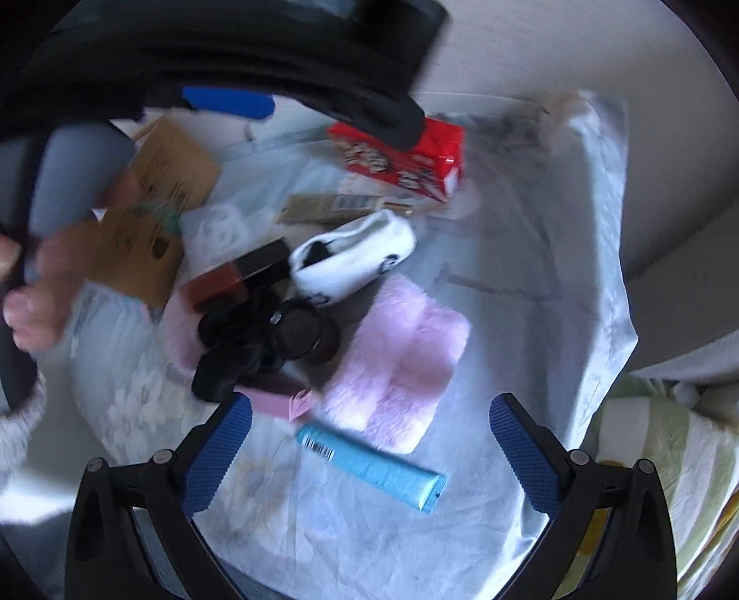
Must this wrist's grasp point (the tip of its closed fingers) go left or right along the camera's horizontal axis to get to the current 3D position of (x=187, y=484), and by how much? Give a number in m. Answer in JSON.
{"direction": "left", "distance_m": 0.048}

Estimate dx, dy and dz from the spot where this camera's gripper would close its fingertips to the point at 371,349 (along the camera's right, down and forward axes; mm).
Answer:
(0, -19, 6)

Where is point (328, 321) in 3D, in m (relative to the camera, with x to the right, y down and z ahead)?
(-0.023, 0.005, 0.155)

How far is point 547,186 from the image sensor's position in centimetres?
14.0

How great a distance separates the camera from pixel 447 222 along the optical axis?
7.04 inches

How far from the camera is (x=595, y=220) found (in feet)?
0.352

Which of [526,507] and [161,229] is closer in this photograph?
[526,507]

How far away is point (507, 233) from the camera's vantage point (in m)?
0.165

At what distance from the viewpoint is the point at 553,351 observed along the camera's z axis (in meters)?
0.139

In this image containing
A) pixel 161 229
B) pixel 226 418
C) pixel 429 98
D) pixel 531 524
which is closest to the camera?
pixel 226 418

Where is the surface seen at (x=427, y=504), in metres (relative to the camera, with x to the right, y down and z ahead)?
(0.032, 0.105, 0.127)

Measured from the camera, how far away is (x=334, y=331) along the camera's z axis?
0.158m

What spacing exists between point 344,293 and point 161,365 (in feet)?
0.691

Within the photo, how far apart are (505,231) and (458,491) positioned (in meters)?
0.166

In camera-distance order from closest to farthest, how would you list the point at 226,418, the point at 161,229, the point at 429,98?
the point at 226,418
the point at 429,98
the point at 161,229

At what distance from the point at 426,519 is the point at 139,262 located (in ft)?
0.955

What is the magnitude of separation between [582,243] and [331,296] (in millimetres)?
138

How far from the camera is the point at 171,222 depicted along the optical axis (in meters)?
0.209

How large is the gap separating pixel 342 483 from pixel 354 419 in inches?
2.36

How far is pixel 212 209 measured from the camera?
192 millimetres

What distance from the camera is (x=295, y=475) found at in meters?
0.162

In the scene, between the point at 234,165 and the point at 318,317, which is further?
the point at 234,165

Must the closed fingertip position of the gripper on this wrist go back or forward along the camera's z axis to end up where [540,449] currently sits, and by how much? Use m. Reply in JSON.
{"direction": "back", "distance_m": 0.065}

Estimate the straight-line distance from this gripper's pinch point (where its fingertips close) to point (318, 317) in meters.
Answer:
0.048

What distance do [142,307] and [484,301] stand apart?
11.10 inches

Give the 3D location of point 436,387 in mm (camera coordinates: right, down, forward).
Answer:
(31, 35, 125)

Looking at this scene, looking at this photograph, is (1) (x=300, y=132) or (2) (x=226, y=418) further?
(1) (x=300, y=132)
